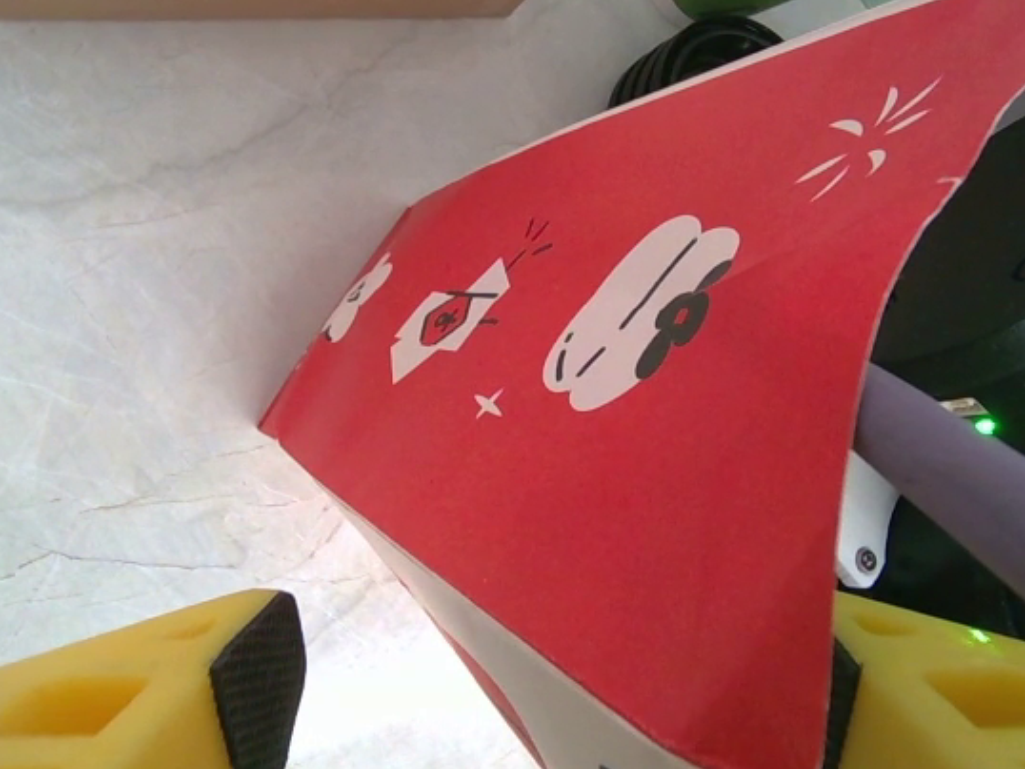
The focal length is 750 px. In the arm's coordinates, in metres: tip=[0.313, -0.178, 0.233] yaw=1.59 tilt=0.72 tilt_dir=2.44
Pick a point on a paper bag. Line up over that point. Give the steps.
Paper bag: pixel (595, 414)
Where the gripper would land: (242, 473)
Gap right in the image ≈ 0.000 m
Gap up in the image ≈ 0.027 m
Image right, in the arm's axes = (cos(yaw), sin(yaw)) = (cos(1.59), sin(1.59)) = (-0.019, 1.000)
Image up, in the arm's axes = (-sin(yaw), cos(yaw)) = (-1.000, -0.019)
Move = gap right · image right + gap up · image up = 0.000 · (-0.019, 1.000) + 0.027 · (-1.000, -0.019) = (-0.027, -0.001) m
New position = tip + move = (0.313, -0.178) + (-0.027, -0.001) = (0.286, -0.179) m
Length of the move = √((-0.027)² + (-0.001)²) = 0.027 m
Lined up before the move (within 0.02 m)? 0.027 ≥ 0.02, so no
